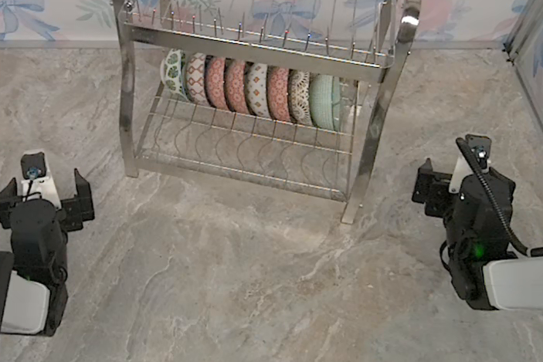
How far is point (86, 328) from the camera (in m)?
0.861
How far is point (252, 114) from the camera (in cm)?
104.4
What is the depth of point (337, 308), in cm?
88.3
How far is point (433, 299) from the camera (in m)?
0.892
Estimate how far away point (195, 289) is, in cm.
90.1
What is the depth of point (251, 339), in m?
0.853
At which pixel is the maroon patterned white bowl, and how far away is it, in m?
(300, 79), 1.007 m
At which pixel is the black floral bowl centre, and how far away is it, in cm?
(215, 72), 101.9 cm
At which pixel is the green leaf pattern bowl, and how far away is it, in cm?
(173, 71), 102.5 cm
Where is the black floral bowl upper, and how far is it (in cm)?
(277, 86), 100.1 cm
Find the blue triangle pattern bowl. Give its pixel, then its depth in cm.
(197, 85), 102.5 cm
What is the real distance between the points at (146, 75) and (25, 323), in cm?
60.4
